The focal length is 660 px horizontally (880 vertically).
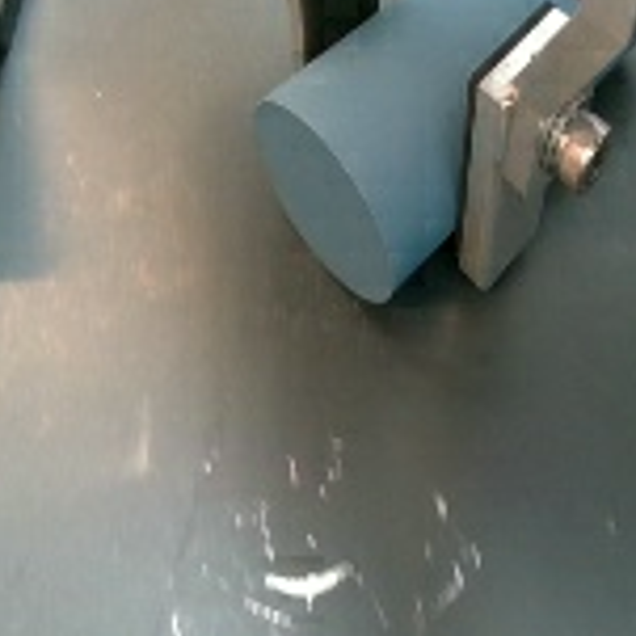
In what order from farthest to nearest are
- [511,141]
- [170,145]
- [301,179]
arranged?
[170,145] > [301,179] > [511,141]

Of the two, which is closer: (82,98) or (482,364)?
(482,364)

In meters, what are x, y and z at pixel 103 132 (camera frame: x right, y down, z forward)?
(-0.050, -0.033, 0.159)

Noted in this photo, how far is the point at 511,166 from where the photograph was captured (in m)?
0.115

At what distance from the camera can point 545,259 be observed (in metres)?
0.141

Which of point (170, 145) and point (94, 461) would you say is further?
point (170, 145)

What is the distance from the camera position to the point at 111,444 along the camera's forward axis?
0.126 metres

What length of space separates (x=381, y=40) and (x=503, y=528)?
0.249 feet

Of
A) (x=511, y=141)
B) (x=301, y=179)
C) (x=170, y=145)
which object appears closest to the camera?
(x=511, y=141)

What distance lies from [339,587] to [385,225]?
4.9 cm

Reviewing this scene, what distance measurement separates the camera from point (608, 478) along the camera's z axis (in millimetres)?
120

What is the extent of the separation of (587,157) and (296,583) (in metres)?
0.074

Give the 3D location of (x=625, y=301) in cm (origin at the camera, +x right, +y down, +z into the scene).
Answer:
(6.6, -0.3, 13.6)

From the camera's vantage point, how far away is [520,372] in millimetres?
130

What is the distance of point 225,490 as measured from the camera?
4.80 inches

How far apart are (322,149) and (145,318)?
4.5 cm

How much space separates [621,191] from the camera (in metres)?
0.149

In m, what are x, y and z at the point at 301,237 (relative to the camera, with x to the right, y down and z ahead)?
(-0.003, -0.013, 0.145)

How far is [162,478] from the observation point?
0.405 ft

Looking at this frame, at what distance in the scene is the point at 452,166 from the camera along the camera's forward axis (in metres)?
0.130

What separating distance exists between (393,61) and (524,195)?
34 mm

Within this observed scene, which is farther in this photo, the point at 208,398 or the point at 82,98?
the point at 82,98

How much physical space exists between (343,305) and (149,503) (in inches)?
1.85
